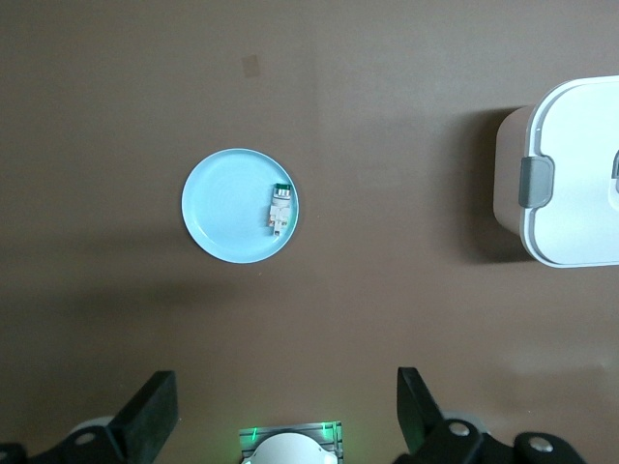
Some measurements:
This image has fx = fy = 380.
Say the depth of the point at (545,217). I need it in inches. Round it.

19 inches

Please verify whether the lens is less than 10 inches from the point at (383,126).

no

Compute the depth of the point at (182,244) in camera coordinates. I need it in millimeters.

622 millimeters

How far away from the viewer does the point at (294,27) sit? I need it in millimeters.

552 millimeters

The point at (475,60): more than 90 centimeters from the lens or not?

no

